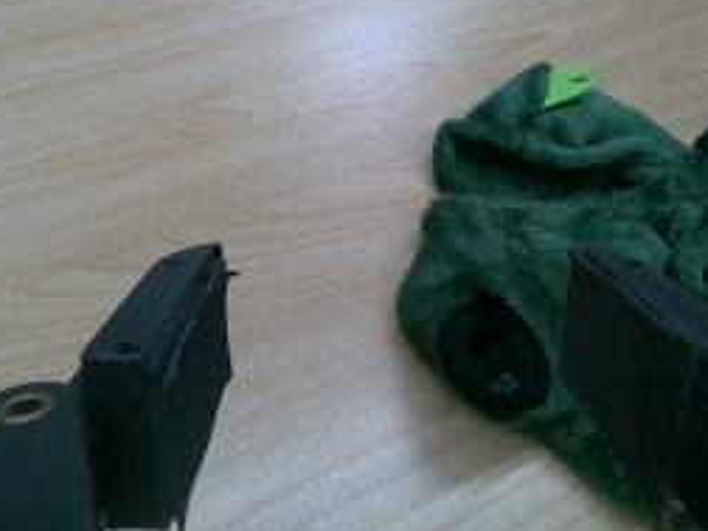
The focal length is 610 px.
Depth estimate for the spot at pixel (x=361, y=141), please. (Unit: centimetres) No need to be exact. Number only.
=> 26
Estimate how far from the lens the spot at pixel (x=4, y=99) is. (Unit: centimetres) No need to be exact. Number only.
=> 25
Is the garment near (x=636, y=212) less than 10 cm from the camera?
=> no
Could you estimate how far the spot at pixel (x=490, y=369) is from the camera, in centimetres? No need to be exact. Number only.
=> 18
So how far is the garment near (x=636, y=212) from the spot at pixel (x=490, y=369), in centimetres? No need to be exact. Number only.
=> 10
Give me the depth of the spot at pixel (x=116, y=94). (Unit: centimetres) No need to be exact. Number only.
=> 26
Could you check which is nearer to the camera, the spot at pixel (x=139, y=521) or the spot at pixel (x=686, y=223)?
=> spot at pixel (x=139, y=521)
